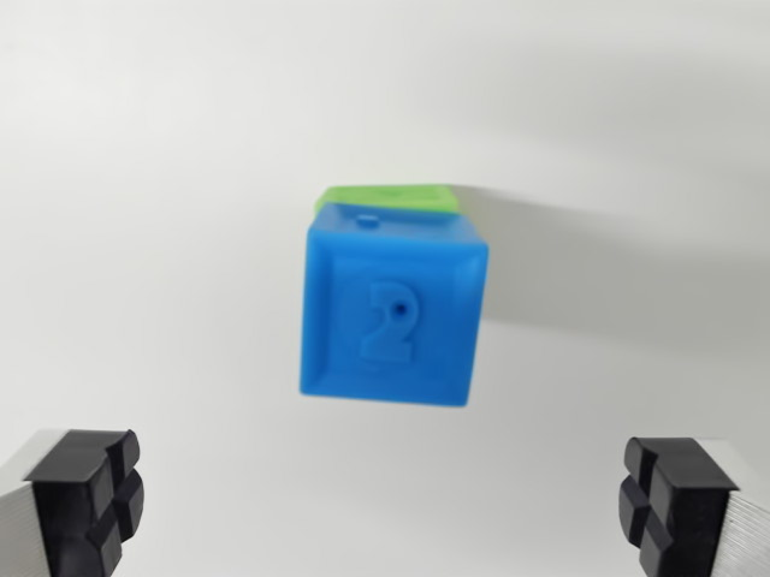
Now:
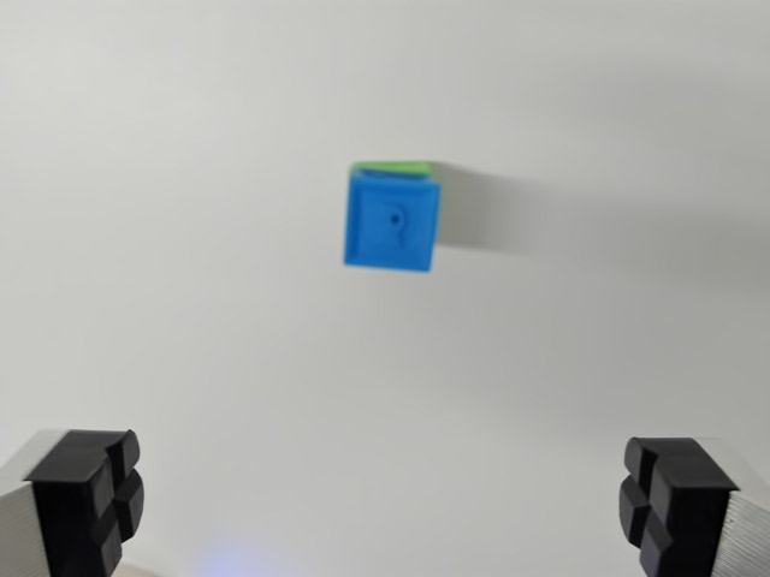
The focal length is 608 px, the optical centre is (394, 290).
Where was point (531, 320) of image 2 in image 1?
[612, 434]
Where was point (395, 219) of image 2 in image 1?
[400, 308]
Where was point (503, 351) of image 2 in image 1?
[567, 481]
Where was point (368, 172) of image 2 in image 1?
[349, 213]
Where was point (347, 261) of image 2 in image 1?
[304, 389]
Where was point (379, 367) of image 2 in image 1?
[371, 506]
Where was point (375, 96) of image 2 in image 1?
[361, 77]
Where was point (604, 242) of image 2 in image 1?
[734, 312]
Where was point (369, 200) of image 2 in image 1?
[350, 273]
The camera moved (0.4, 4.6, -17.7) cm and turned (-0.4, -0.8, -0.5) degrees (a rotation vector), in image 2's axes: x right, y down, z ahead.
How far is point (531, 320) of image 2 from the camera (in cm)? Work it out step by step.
In image 1: (612, 434)
Lens distortion: small
Corrected for the turn = (612, 434) rotated by (0.4, 0.8, 0.5) degrees = (620, 432)
Shift in y = 432 - 320 = 112 px
Pixels from centre = 432 - 290 = 142 px
Depth = (focal length * move down - pixels from centre * move ahead) / shift = (608 * 4.6 - 142 * (-17.7)) / 112 = (2796.8 - (-2513.4)) / 112 = 5310.2 / 112 = 47.4 cm
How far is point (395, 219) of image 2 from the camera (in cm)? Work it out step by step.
In image 1: (400, 308)
Lens distortion: small
Corrected for the turn = (400, 308) rotated by (0.4, 0.8, 0.5) degrees = (408, 304)
Shift in y = 304 - 219 = 85 px
Pixels from centre = 304 - 290 = 14 px
Depth = (focal length * move down - pixels from centre * move ahead) / shift = (608 * 4.6 - 14 * (-17.7)) / 85 = (2796.8 - (-247.8)) / 85 = 3044.6 / 85 = 35.8 cm
